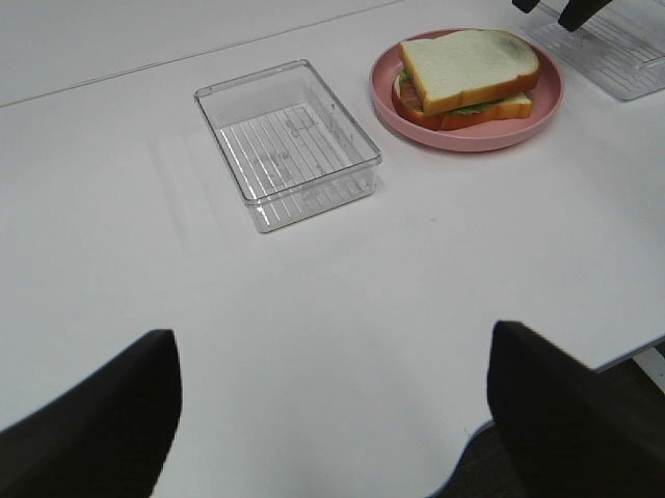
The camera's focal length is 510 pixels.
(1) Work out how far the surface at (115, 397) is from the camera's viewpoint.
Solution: 88 millimetres
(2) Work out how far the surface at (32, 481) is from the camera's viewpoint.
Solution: 64 millimetres
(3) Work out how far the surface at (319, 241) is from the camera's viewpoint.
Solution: 466 millimetres
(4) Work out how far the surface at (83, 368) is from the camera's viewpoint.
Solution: 394 millimetres
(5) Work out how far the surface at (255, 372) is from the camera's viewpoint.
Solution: 384 millimetres
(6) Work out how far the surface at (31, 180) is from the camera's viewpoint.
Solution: 539 millimetres
